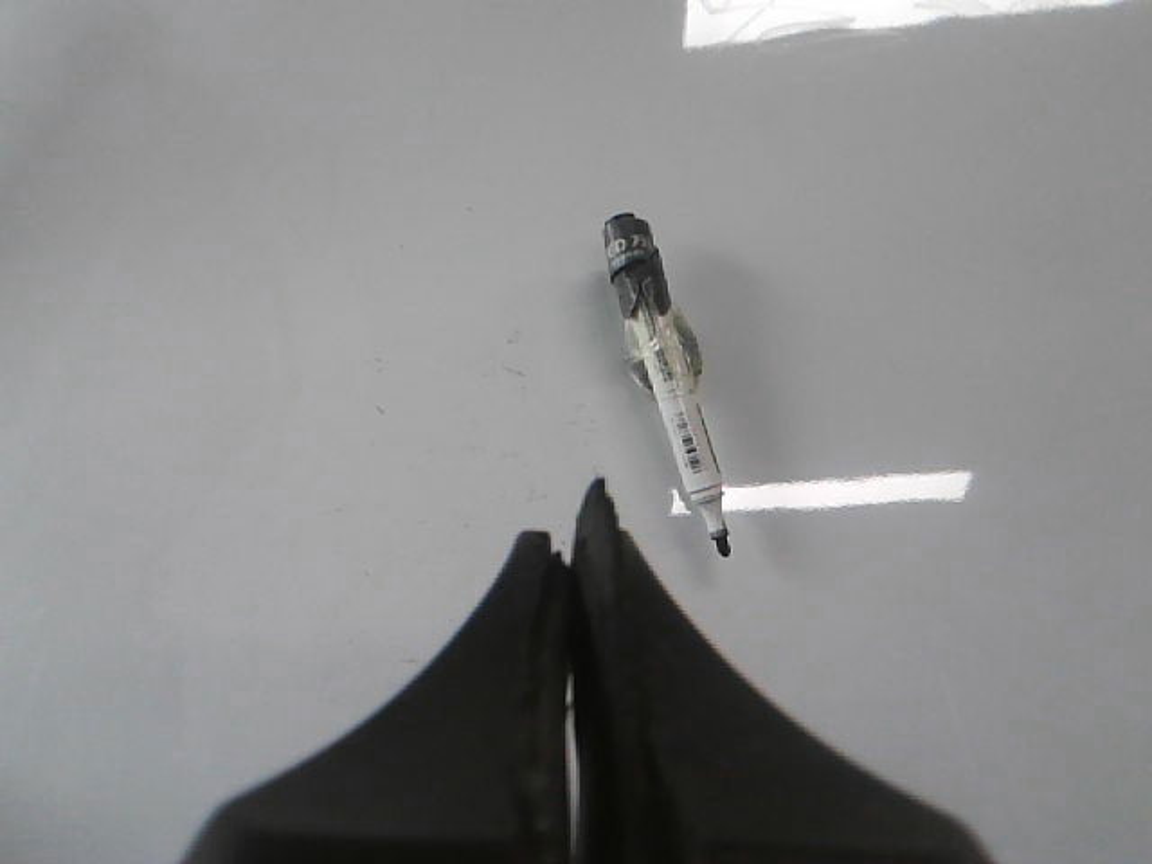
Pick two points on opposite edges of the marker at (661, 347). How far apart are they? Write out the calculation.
Actual size ≈ 11.8 cm
Endpoints: (631, 215), (700, 513)
Size in the image = √((700 - 631)² + (513 - 215)²) = 306 px
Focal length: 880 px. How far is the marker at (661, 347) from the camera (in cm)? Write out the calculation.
Distance from the camera = focal length × actual size / size in the image = 880 × 11.8 / 306 = 33.9 cm
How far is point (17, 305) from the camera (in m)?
0.376
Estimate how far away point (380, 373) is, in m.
0.365
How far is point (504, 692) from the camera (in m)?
0.079
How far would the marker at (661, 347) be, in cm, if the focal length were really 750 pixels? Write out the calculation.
Distance from the camera = focal length × actual size / size in the image = 750 × 11.8 / 306 = 28.9 cm
